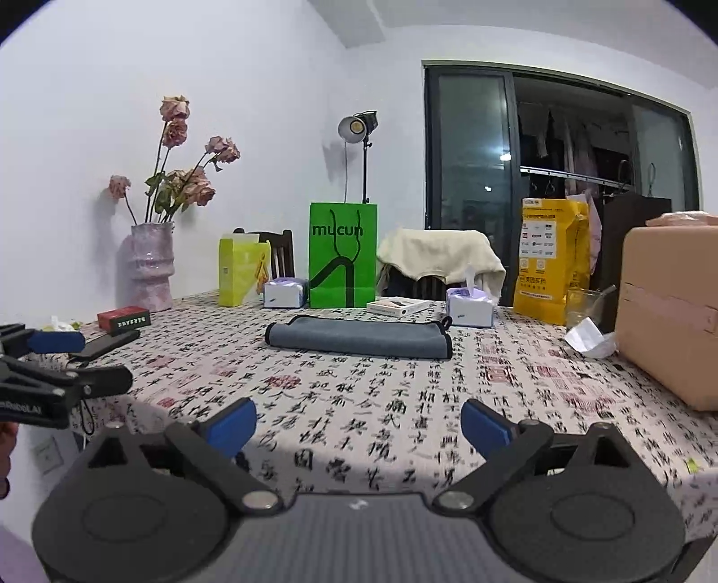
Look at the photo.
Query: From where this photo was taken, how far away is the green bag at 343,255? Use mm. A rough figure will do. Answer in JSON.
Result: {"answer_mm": 823}
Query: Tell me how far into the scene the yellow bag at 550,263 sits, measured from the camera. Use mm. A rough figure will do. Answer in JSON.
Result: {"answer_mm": 700}
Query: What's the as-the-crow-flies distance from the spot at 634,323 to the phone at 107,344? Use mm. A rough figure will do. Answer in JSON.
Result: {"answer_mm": 904}
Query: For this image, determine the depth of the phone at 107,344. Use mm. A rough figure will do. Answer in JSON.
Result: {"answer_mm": 469}
